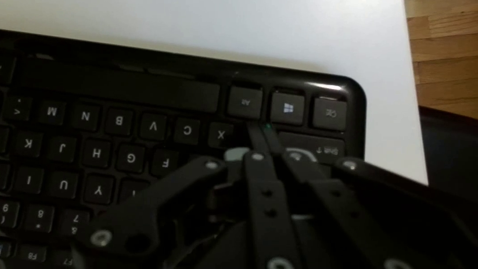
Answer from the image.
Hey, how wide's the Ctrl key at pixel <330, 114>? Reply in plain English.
Around 1.9 centimetres across.

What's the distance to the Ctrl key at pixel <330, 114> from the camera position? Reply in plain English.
Roughly 18.2 centimetres.

